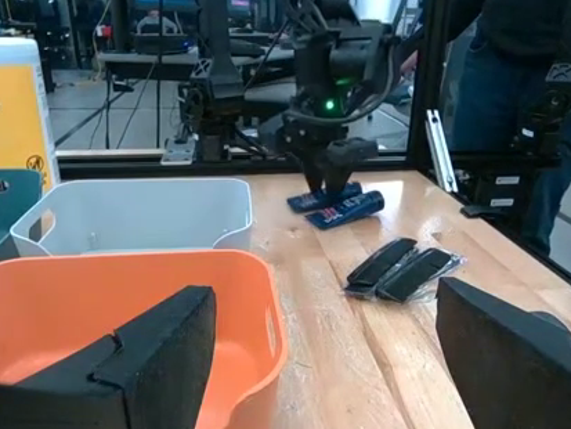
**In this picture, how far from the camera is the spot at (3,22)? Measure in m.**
about 3.68 m

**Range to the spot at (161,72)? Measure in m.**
about 1.21 m

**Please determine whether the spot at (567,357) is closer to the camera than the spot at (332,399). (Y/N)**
Y

